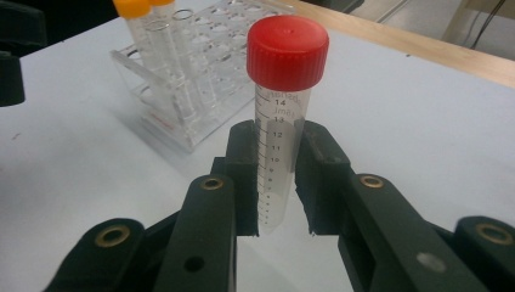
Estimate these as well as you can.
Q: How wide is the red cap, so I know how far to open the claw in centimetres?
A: Best guess: 1.7 cm.
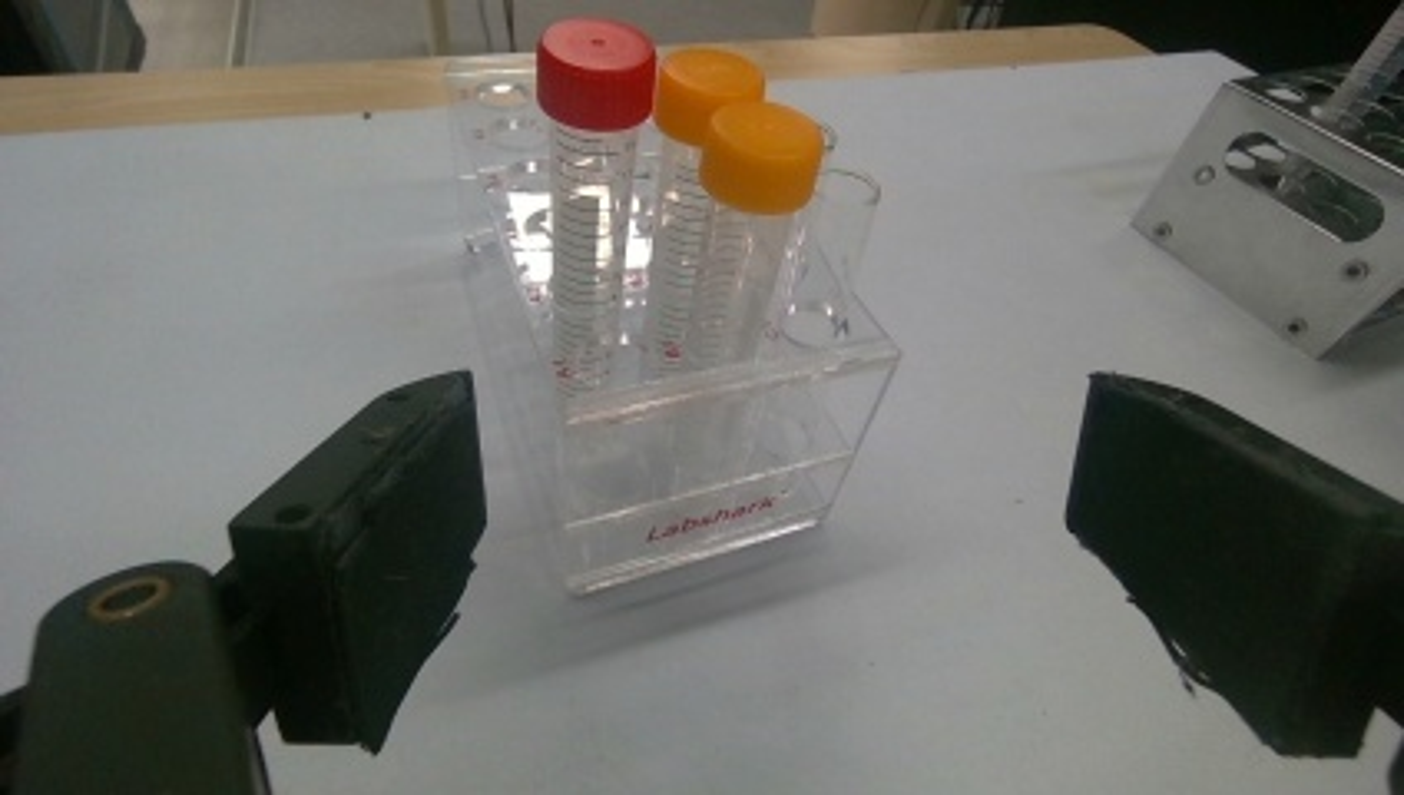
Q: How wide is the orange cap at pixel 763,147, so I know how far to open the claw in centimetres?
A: Best guess: 2.0 cm.
